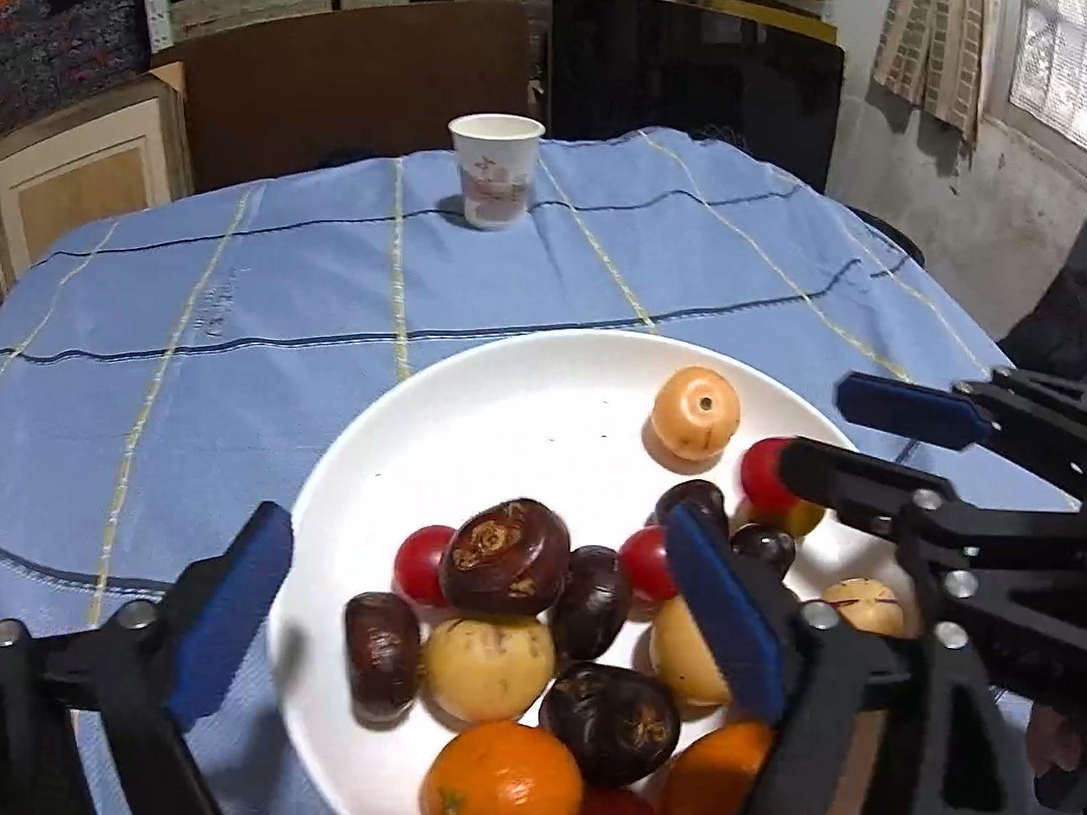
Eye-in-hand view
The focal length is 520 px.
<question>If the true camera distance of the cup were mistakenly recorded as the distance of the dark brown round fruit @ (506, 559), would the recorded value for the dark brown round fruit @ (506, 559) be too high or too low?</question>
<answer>Too high.</answer>
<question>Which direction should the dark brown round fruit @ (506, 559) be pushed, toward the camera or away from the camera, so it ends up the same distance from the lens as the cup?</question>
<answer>Away from the camera.</answer>
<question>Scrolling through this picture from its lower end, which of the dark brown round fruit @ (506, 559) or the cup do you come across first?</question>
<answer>The dark brown round fruit.</answer>
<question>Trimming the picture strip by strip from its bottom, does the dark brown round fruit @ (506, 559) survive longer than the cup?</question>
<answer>No.</answer>
